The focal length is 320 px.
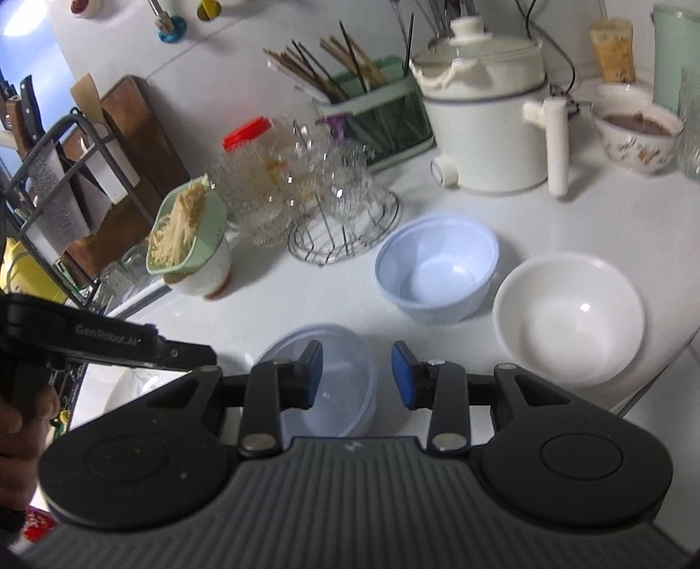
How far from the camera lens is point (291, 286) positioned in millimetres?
400

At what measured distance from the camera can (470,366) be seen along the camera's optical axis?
0.24m

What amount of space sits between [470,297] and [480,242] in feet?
0.25

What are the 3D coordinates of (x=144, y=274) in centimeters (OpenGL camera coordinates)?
(-42.8, -1.3, -55.9)

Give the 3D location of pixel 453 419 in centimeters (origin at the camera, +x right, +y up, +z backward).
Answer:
(2.2, -3.3, -6.3)

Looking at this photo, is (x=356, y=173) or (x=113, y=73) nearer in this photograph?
(x=356, y=173)

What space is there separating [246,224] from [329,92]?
23.9 centimetres

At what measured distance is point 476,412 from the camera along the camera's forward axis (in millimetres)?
193

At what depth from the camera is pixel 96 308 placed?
548 millimetres

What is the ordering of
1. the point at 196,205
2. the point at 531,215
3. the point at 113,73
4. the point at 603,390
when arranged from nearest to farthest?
the point at 603,390
the point at 531,215
the point at 196,205
the point at 113,73

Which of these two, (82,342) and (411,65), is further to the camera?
(411,65)

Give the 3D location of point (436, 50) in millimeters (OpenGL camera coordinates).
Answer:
(99, 261, -316)

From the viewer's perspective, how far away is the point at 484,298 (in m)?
0.28

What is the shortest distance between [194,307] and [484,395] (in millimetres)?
469

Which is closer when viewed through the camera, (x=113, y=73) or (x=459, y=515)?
(x=459, y=515)

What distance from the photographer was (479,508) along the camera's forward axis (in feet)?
0.12

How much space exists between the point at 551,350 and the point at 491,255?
9.8cm

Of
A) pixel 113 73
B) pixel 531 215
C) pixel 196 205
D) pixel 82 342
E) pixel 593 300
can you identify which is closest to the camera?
pixel 82 342

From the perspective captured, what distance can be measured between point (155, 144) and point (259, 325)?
0.39 metres

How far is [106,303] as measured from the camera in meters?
0.57

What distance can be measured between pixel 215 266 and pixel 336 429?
276 millimetres

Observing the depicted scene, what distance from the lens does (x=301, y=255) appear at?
17.35 inches

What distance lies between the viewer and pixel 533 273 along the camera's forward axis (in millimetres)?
230
